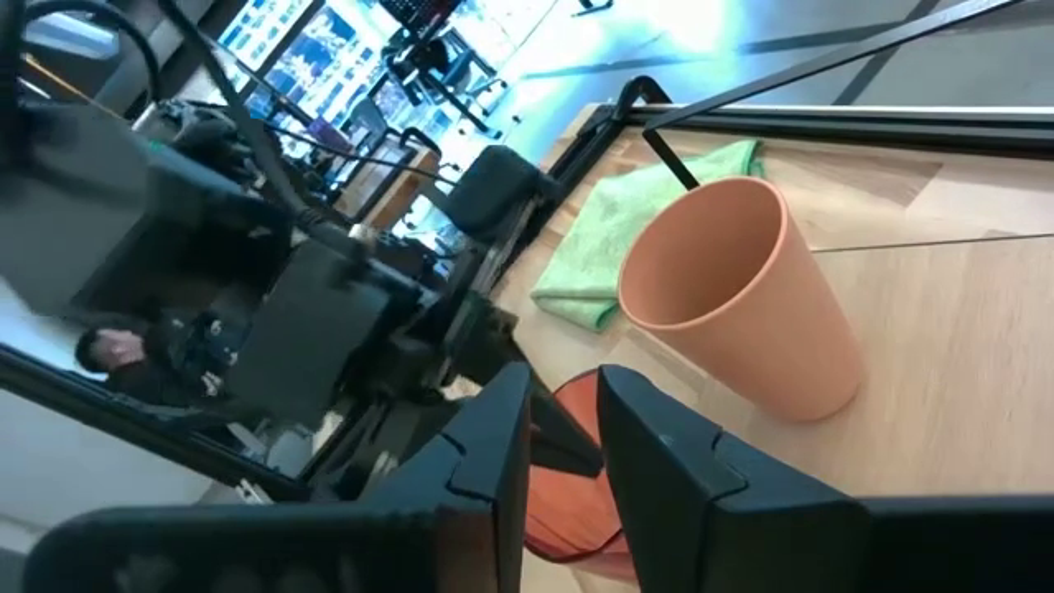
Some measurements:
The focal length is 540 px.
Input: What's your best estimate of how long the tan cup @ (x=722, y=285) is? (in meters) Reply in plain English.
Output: A ruler laid along the tan cup @ (x=722, y=285) would read about 0.129 m.
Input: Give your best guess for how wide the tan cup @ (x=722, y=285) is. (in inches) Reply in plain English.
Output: The tan cup @ (x=722, y=285) is roughly 2.7 in across.
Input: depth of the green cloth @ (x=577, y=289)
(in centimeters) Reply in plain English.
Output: Seen from the camera, the green cloth @ (x=577, y=289) lies at a depth of 58.0 cm.
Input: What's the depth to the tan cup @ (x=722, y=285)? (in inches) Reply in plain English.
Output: From the viewpoint of this photo, the tan cup @ (x=722, y=285) is 11.5 in away.
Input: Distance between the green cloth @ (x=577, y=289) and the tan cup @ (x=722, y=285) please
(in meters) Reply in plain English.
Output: Going straight from the green cloth @ (x=577, y=289) to the tan cup @ (x=722, y=285) covers 0.292 m.
